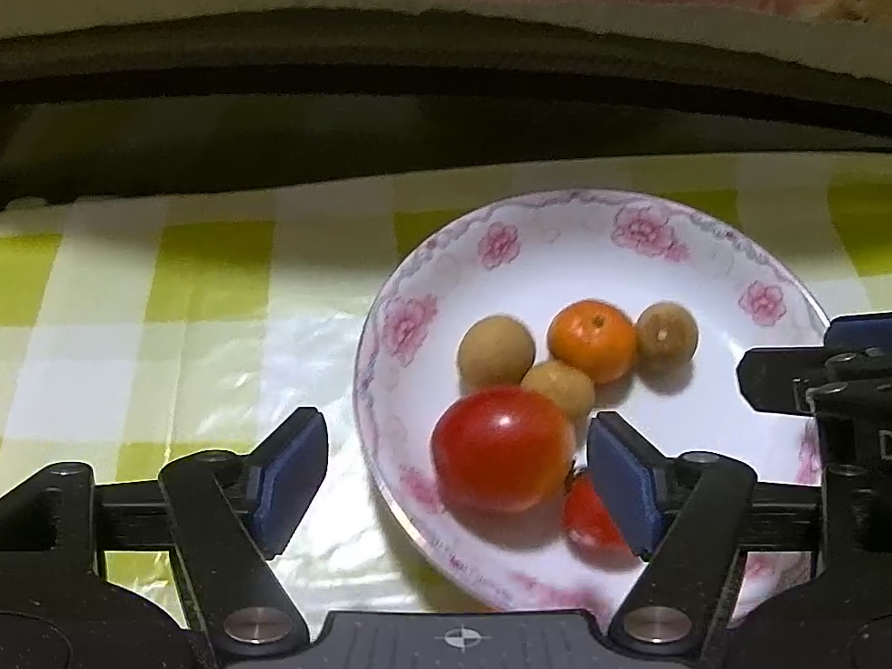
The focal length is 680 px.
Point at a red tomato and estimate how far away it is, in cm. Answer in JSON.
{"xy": [501, 443], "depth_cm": 19.5}
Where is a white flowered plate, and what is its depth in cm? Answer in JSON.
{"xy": [541, 251], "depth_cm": 28.2}
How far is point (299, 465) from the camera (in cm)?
11.6
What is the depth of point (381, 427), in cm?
21.2
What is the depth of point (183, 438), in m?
0.23
